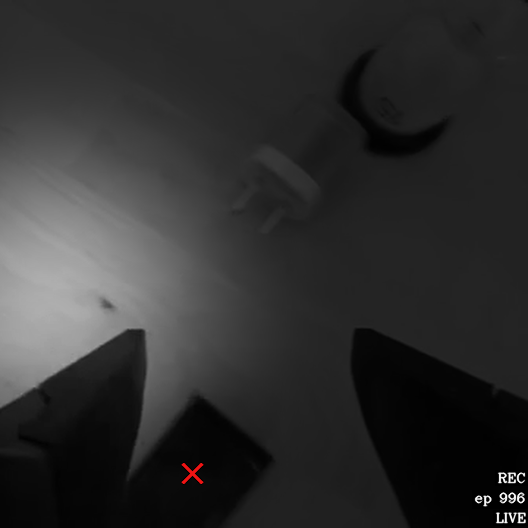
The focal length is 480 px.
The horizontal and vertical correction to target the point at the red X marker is 1 cm to the left and 7 cm down.
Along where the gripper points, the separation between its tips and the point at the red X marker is 4 cm.
